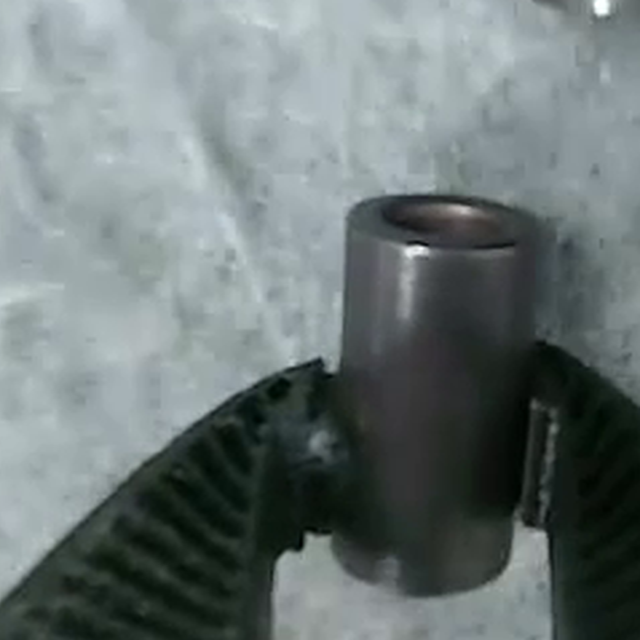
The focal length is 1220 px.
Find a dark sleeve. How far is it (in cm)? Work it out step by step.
Location: (432, 386)
Edge pixels: (416, 595), (448, 198)
Apparent size = √((448 - 416)² + (595 - 198)²) = 398 px
Actual size ≈ 4.0 cm
Depth = focal length · actual size / apparent size = 1220 · 4.0 / 398 = 12.3 cm
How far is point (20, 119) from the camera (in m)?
0.127
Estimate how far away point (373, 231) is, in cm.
11.3
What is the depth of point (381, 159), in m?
0.126
